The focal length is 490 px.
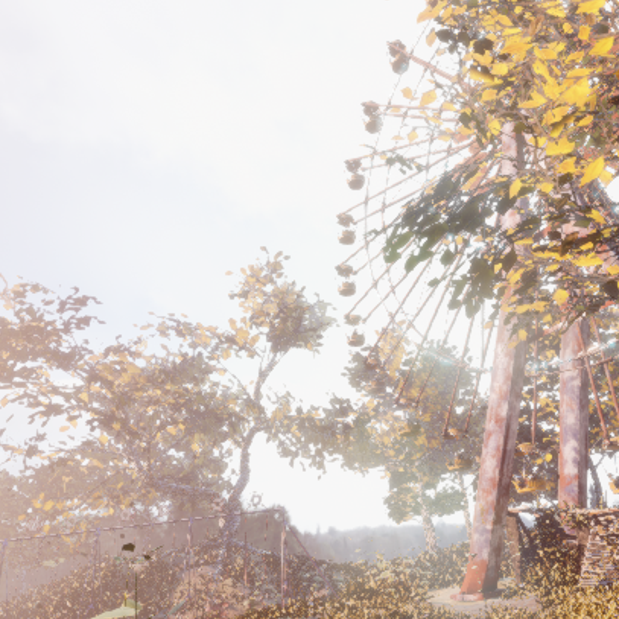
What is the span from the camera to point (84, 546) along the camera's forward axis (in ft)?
225

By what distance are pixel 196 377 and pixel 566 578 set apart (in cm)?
4209

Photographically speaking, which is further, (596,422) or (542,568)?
(596,422)

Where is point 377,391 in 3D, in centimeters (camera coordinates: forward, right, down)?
(3975, 591, 707)

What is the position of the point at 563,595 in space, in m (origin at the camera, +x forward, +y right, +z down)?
(16.60, 9.82, 11.08)

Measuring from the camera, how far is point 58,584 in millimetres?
45216

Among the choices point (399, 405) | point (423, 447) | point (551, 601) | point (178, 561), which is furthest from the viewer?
point (423, 447)

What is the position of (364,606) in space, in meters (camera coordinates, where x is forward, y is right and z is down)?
(20.50, 2.51, 13.48)

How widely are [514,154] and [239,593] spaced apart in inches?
1370

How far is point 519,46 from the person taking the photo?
305 inches

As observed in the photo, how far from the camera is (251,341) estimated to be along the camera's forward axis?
51956 mm

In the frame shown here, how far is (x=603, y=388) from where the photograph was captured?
104 ft

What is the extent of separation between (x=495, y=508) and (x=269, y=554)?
25.1m

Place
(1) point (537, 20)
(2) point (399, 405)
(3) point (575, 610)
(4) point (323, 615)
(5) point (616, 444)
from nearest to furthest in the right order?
1. (1) point (537, 20)
2. (3) point (575, 610)
3. (4) point (323, 615)
4. (5) point (616, 444)
5. (2) point (399, 405)

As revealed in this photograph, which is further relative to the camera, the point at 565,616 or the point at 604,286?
the point at 565,616

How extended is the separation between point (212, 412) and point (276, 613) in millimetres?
29232

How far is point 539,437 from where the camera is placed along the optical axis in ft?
110

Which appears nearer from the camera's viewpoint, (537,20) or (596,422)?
(537,20)

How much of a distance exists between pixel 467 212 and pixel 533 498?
44.0 m

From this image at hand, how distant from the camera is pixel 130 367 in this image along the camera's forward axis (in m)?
45.9

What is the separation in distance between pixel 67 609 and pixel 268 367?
27.7m

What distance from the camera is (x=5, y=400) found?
46.3 m

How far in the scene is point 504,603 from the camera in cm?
1730
